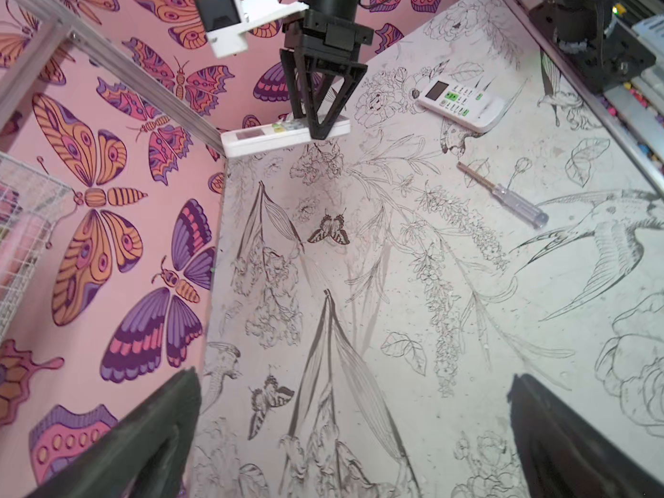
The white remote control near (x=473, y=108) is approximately 6.0 cm in width.
